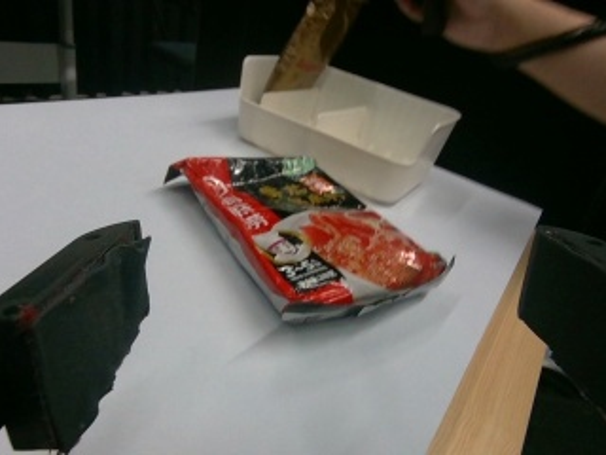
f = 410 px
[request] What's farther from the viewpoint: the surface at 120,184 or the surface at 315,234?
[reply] the surface at 120,184
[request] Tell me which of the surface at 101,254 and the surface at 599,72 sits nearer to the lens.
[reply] the surface at 101,254
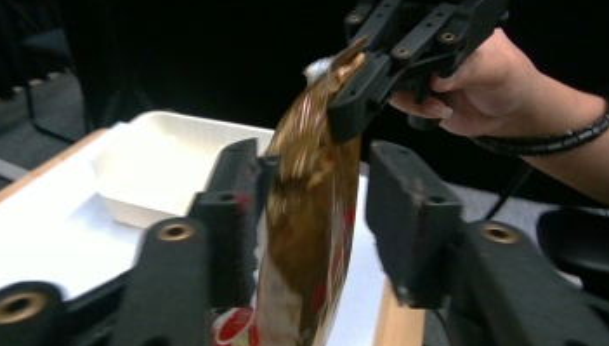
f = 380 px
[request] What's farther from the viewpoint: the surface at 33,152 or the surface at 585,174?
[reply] the surface at 33,152
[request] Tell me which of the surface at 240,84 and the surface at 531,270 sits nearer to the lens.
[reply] the surface at 531,270
